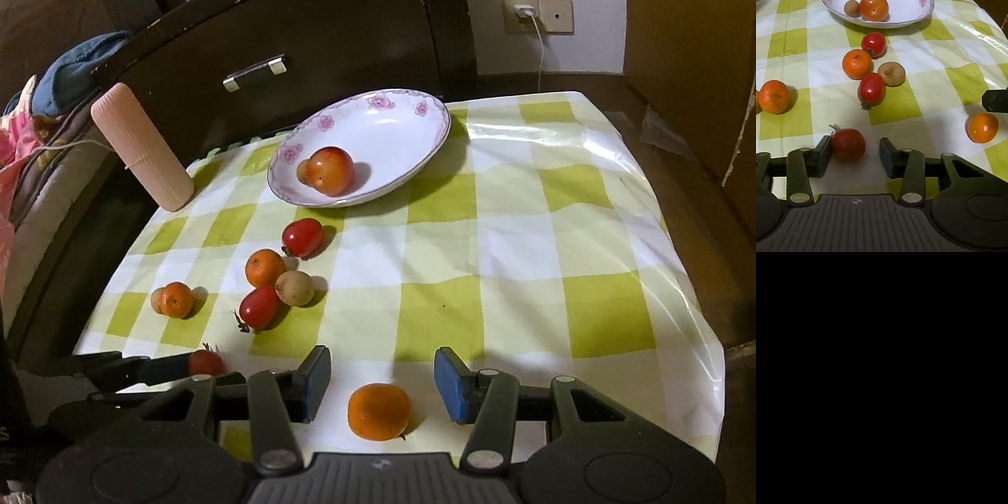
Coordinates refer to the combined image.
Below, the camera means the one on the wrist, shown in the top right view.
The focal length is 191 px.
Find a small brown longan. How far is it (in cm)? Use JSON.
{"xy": [852, 8], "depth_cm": 25.6}
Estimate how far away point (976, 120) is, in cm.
16.7
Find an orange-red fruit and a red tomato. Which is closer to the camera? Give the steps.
Orange-red fruit: pixel (873, 7), depth ~ 24.4 cm
Red tomato: pixel (848, 143), depth ~ 14.9 cm
Comparison: 14.9 < 24.4
Closer: red tomato
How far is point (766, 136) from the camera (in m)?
0.172
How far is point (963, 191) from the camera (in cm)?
5.8
